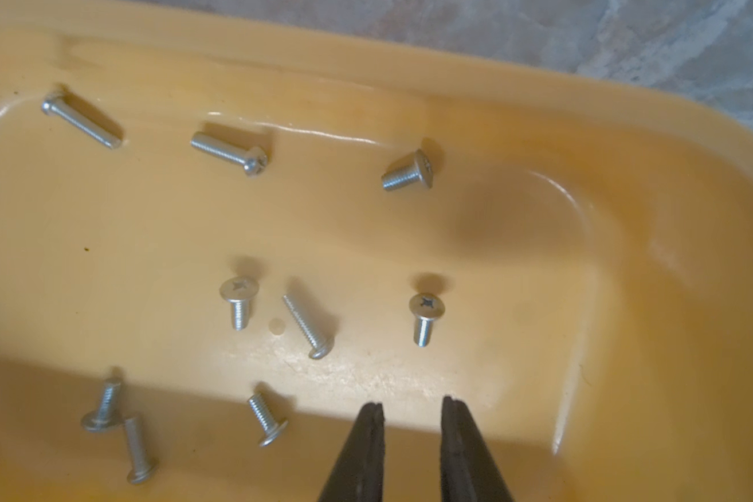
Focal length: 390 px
Input: tcp to the screw near (x=400, y=177) along the approach axis, how far
Output: 5.0 cm
Input: pointing at the screw near (x=400, y=177): required horizontal and vertical move
Output: Left: 0.5 cm, up: 3.9 cm
